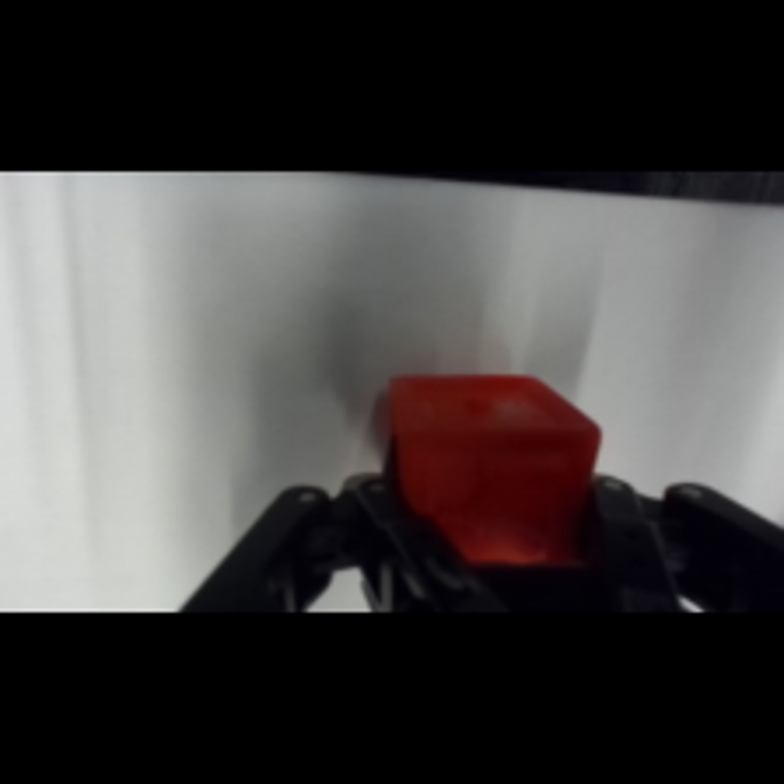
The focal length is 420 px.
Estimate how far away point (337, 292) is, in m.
0.164
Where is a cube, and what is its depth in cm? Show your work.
Pixel: (491, 463)
Edges: (397, 470), (593, 470)
Size in pixels = 593 − 397 = 196 px
Physical size ≈ 5.3 cm
Distance from the camera = focal length × physical size / size in pixels = 420 × 5.3 / 196 = 11.4 cm
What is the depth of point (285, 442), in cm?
17.8
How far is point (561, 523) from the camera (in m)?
0.117
